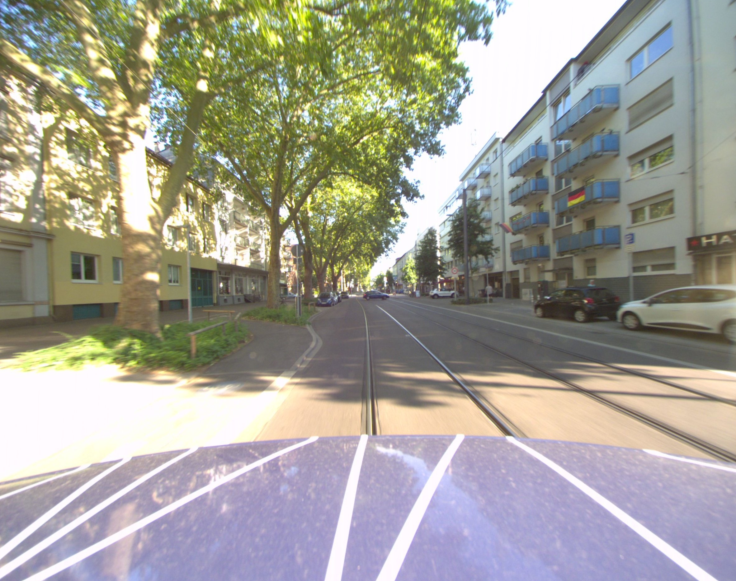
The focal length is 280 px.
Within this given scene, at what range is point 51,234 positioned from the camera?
15018mm

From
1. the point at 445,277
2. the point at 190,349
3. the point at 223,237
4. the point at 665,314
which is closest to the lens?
the point at 190,349

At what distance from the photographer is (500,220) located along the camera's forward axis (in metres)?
31.7

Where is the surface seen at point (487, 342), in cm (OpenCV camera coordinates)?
(368, 162, 879)

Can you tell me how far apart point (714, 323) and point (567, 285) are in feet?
52.7

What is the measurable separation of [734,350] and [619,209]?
1350 cm

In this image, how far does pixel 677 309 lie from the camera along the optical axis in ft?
26.4

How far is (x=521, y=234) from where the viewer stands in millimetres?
25728

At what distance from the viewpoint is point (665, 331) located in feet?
27.9

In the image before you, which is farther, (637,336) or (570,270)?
(570,270)

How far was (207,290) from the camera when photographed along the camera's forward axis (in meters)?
30.2

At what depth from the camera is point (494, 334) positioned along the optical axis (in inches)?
402

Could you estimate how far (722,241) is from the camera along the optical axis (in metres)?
11.7

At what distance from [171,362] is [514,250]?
30.9m

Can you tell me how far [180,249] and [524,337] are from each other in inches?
1092

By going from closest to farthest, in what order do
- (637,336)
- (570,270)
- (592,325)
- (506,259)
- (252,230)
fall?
(637,336), (592,325), (570,270), (506,259), (252,230)

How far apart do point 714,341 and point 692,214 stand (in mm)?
9371

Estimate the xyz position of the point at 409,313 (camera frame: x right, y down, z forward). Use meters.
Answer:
(2.96, 1.63, 20.06)

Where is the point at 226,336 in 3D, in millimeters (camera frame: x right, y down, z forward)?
(-4435, 1442, 8794)

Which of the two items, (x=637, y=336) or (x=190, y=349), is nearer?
(x=190, y=349)

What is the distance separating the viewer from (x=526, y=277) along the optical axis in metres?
27.3

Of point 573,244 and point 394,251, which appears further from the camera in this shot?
point 394,251

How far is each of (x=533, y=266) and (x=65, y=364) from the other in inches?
1164
